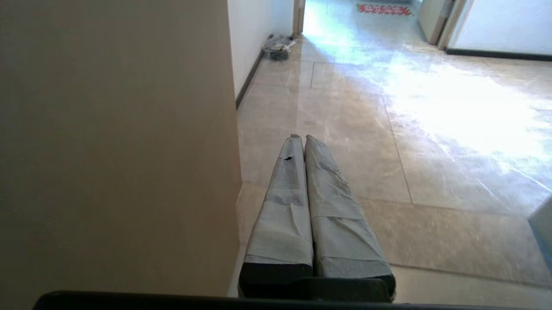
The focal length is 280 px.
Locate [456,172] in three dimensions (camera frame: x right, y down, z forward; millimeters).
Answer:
(727, 54, 1123)

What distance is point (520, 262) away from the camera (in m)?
0.829

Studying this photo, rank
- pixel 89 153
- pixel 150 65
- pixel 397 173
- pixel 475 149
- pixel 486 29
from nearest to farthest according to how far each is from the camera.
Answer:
pixel 89 153 → pixel 150 65 → pixel 397 173 → pixel 475 149 → pixel 486 29

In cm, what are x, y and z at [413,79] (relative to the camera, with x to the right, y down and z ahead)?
(87.8, -50.9, 177.8)

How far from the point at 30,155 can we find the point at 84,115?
1.92 inches

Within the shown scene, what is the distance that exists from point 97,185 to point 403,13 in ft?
12.163

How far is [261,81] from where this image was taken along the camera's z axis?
170.2 centimetres

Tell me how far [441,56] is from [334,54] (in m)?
0.818

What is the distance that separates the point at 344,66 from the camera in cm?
191.8

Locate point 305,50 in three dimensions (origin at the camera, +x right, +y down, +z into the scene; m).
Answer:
(0.219, -0.825, 2.116)

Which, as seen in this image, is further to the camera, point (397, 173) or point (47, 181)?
point (397, 173)

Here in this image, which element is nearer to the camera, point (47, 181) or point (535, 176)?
point (47, 181)

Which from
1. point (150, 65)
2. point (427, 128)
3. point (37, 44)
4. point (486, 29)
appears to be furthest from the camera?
point (486, 29)

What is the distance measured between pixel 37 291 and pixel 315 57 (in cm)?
205.3

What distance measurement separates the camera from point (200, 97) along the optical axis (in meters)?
0.430

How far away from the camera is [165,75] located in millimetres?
318

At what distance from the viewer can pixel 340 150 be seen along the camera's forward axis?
121.6 cm

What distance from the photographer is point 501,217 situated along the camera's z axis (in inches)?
37.55

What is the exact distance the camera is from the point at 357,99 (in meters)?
1.562

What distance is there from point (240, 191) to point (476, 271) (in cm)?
76.9

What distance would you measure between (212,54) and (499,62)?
7.976ft

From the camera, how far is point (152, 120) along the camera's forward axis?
30.1cm
